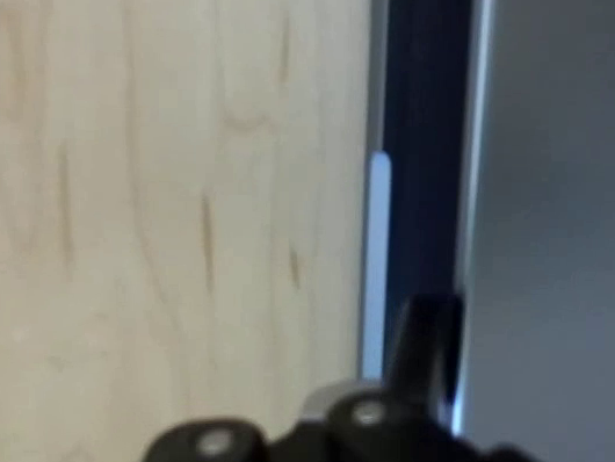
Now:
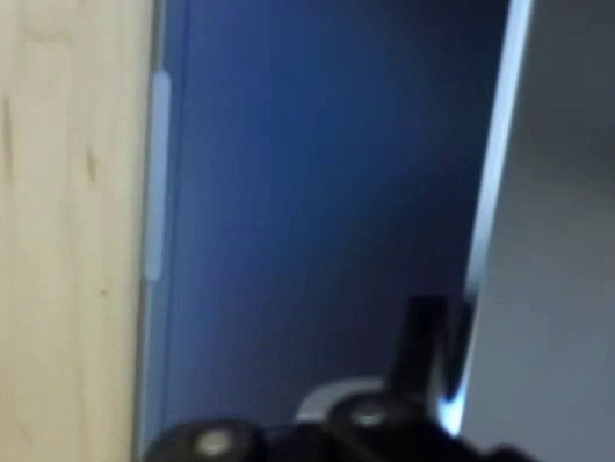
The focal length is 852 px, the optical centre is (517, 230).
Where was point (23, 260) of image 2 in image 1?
[225, 375]
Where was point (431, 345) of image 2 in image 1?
on the gripper
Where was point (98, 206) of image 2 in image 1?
[301, 308]
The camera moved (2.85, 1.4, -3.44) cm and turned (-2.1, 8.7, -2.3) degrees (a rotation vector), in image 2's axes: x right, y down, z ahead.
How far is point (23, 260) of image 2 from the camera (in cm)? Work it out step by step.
Same point in image 1: (225, 375)
Lens distortion: small
With the camera's turn undone = (225, 375) rotated by (2.1, -8.7, 2.3) degrees = (68, 336)
Shift in y = 336 - 260 = 76 px
Pixels from centre = 336 - 230 = 106 px
Depth = (focal length * move down - pixels from centre * move ahead) / shift = (852 * 1.4 - 106 * (-3.44)) / 76 = (1192.8 - (-364.64)) / 76 = 1557.44 / 76 = 20.5 cm
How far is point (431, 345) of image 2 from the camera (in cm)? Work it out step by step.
Same point in image 1: it moves with the camera, so can't triangulate
Depth ≈ 13.5 cm
